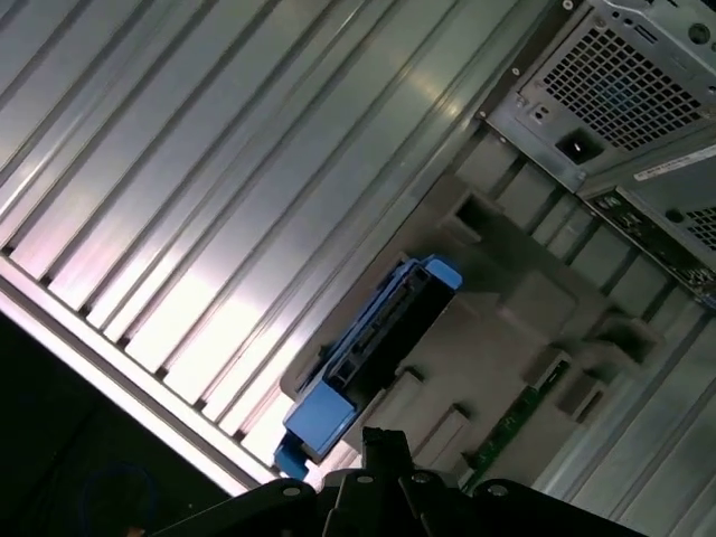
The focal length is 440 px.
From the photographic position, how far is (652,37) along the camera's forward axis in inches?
7.62

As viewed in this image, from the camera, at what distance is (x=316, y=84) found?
0.358 metres

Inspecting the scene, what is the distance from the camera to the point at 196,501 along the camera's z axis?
118.2cm

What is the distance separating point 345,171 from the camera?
0.357 meters

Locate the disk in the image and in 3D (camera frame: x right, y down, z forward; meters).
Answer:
[369,348], at (0.005, 0.033, 0.200)

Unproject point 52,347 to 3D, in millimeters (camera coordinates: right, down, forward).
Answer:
(-246, 59, 350)

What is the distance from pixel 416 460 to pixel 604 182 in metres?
0.247

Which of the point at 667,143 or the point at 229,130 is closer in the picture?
the point at 667,143

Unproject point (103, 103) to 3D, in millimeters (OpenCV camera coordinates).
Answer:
(-208, -139, 356)

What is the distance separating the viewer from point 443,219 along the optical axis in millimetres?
331

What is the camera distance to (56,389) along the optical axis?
118.7 centimetres

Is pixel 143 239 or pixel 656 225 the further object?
pixel 143 239

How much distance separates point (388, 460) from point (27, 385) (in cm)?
141.5

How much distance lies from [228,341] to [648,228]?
32.7cm

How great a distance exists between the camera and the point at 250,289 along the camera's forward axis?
355mm

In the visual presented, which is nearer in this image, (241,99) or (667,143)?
(667,143)

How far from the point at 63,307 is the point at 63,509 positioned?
3.823ft

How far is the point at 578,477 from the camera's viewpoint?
1.168ft
